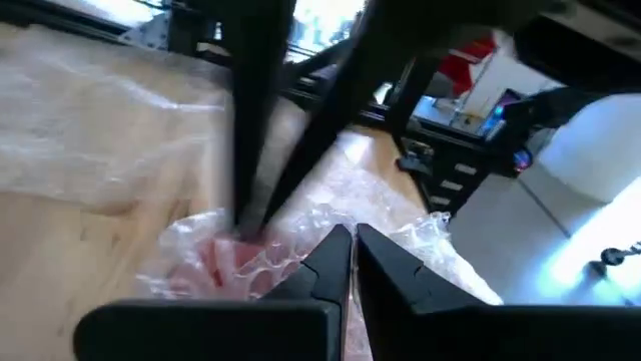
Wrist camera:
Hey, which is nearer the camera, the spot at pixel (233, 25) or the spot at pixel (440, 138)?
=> spot at pixel (233, 25)
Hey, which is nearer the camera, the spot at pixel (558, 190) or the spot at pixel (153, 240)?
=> spot at pixel (153, 240)
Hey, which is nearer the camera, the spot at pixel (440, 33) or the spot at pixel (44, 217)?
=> spot at pixel (440, 33)
